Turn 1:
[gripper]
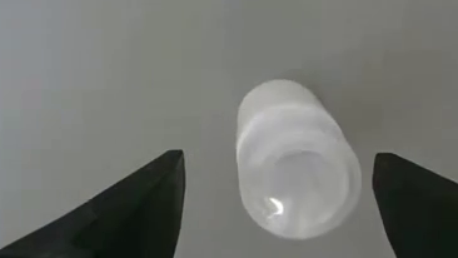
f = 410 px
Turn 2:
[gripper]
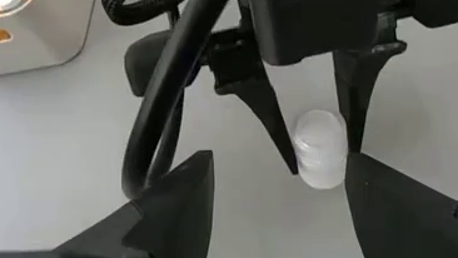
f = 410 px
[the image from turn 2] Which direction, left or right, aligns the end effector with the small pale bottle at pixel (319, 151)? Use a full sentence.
To line up with the small pale bottle at pixel (319, 151), the gripper must shift right.
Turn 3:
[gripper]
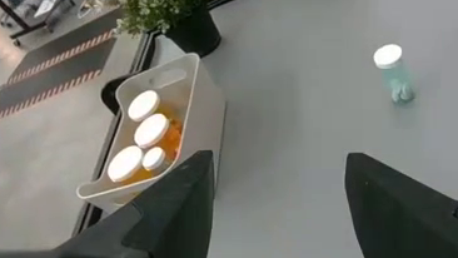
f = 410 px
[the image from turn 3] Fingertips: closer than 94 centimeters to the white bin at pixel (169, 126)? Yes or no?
Yes
